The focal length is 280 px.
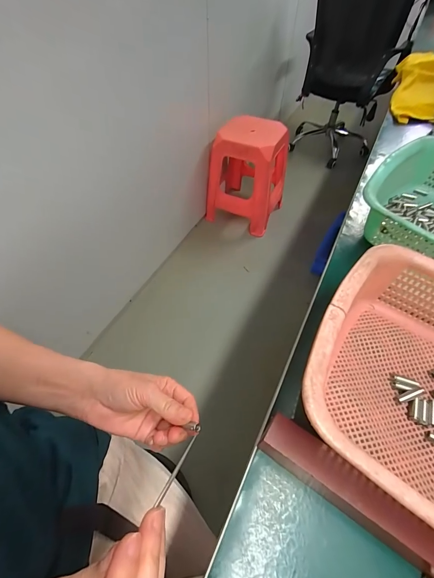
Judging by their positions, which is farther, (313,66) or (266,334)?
(313,66)

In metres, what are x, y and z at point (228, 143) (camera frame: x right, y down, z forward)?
(0.052, -0.674, 1.270)

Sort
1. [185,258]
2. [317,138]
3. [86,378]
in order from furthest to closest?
[317,138] → [185,258] → [86,378]

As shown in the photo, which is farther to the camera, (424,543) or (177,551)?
(177,551)

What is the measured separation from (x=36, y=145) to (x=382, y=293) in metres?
0.660

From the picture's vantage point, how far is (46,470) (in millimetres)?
273

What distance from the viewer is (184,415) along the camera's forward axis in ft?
0.809

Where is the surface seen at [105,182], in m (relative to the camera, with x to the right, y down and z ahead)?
(-0.271, -0.259, 0.671)

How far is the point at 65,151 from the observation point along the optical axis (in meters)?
0.561

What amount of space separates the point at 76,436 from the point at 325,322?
13.47 inches

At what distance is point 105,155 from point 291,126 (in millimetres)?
1991

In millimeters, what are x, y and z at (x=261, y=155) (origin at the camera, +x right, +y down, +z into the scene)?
(202, -611, 1256)

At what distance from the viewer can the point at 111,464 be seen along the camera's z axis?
0.373m

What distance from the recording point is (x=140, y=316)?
3.841 feet

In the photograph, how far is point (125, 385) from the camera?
0.265 metres

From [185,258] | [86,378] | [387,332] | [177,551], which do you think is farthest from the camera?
[185,258]

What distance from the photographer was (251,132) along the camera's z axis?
4.276ft

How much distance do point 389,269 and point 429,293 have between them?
4.9 cm

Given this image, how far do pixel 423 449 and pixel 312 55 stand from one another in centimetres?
195.1

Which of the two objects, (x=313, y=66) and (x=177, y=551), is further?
(x=313, y=66)

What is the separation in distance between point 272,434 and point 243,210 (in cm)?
139.9

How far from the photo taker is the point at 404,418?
0.855 ft

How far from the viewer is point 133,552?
14.5 centimetres
